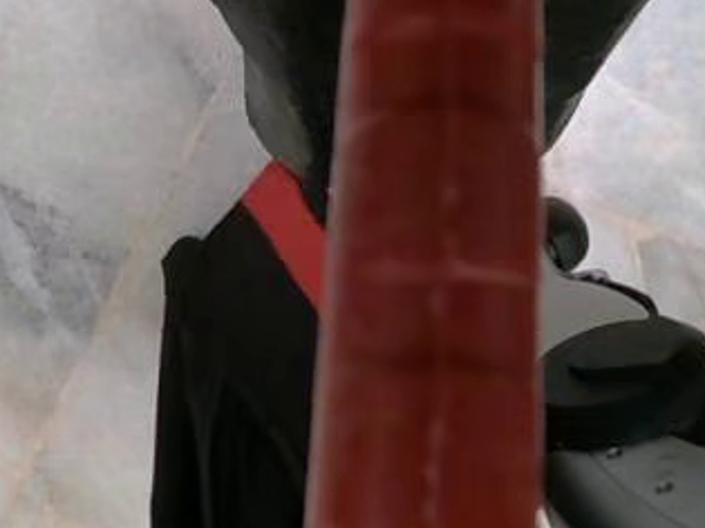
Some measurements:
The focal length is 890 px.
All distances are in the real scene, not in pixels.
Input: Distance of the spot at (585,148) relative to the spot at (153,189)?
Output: The estimated distance from the spot at (585,148) to the spot at (153,189) is 33.0 cm.
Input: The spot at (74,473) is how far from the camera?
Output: The spot at (74,473) is at a depth of 71.5 cm.
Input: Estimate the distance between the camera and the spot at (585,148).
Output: The camera is separated from the spot at (585,148) by 68.3 cm.
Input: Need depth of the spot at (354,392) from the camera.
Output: In camera coordinates, the spot at (354,392) has a depth of 7.0 cm.
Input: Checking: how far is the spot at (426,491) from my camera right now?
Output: The spot at (426,491) appears at a camera distance of 6.8 cm.
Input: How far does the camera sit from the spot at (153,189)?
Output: The camera is separated from the spot at (153,189) by 66.9 cm.
